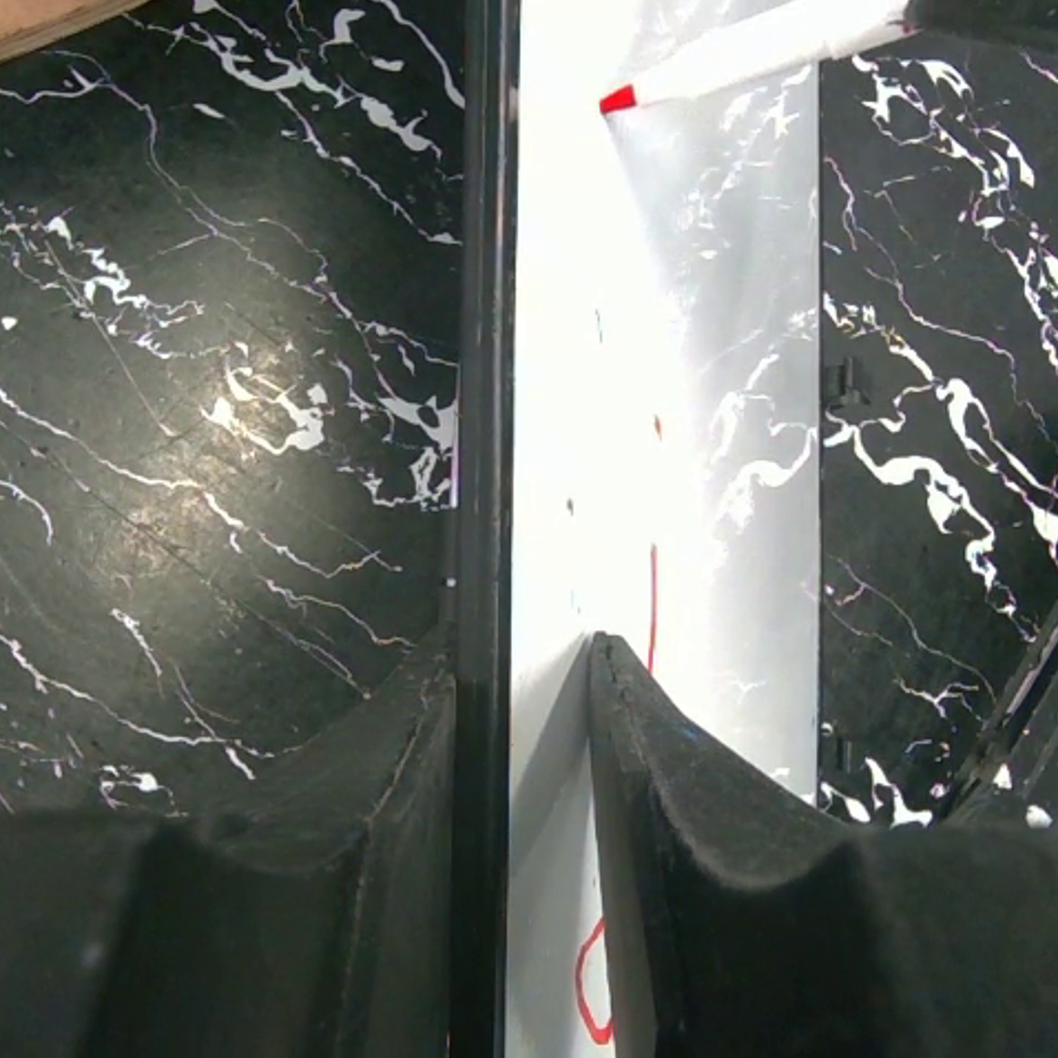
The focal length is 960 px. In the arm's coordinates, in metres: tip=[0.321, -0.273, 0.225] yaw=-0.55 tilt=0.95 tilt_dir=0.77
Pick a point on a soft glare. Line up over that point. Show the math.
Soft glare: pixel (266, 403)
Where the gripper would land: (527, 650)
Gap right in the image: about -0.030 m
Gap up in the image: about 0.071 m
Image right, in the arm's axes = (cos(yaw), sin(yaw)) = (cos(-0.55), sin(-0.55)) = (0.853, -0.523)
Image up, in the arm's axes = (-sin(yaw), cos(yaw)) = (0.523, 0.853)
Move = gap right * image right + gap up * image up = -0.030 * (0.853, -0.523) + 0.071 * (0.523, 0.853) = (0.012, 0.076) m
Target = tip + move = (0.321, -0.273) + (0.012, 0.076) = (0.333, -0.197) m
Length of the move = sqrt(0.012^2 + 0.076^2) = 0.077 m
Lined up to begin with (within 0.02 m)? 0.077 >= 0.02, so no
